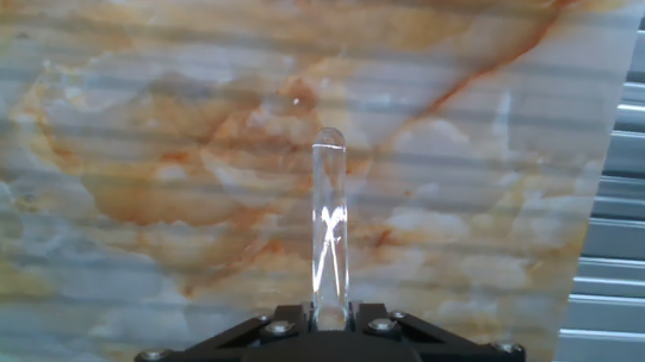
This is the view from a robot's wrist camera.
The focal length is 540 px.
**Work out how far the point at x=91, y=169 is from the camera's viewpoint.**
Around 16.9 in.

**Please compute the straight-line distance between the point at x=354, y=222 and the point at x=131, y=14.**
I'd say 9.1 in.

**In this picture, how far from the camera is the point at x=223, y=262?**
I'd estimate 18.3 in.

